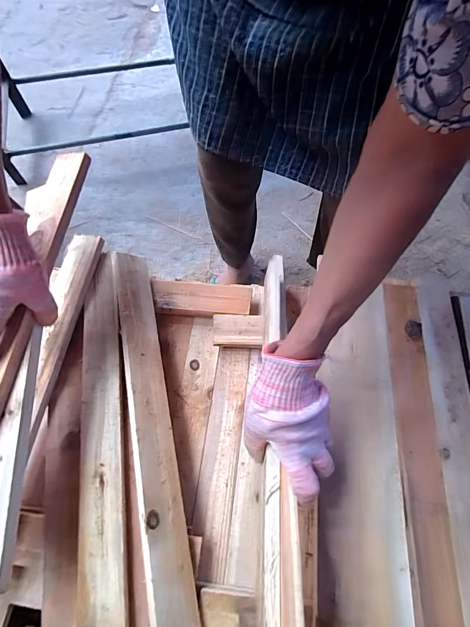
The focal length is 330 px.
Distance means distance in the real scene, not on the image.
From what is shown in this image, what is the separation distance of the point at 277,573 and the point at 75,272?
481 mm

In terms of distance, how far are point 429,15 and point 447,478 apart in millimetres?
464

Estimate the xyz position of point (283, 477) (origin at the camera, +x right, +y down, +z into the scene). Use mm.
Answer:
(50, 169, 343)

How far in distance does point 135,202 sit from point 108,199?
0.301 ft

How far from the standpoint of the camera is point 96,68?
147.5 centimetres

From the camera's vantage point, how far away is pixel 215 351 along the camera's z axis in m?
0.552

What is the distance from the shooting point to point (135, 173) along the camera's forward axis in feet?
3.960

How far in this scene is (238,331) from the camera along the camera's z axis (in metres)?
0.539

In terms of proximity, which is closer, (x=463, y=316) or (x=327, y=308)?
(x=327, y=308)

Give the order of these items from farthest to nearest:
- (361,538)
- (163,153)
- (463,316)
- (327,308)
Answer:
(163,153) → (463,316) → (361,538) → (327,308)

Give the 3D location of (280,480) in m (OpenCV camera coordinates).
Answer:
(0.046, 0.172, 0.344)

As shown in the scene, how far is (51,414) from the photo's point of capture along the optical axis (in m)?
0.465

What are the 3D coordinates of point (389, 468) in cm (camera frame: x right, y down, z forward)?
(19.5, 19.5, 42.1)

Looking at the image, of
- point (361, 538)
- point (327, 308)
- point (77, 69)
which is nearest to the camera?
point (327, 308)

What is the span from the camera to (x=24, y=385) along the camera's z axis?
37.5 cm

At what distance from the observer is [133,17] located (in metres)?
1.594

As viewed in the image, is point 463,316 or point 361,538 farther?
point 463,316

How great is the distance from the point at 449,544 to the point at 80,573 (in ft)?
1.386

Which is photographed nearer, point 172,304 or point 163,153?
point 172,304

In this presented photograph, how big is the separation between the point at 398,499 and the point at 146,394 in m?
0.345

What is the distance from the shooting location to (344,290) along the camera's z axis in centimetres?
30.7

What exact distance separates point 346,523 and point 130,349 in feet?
1.163

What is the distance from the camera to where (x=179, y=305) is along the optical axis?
0.553 meters
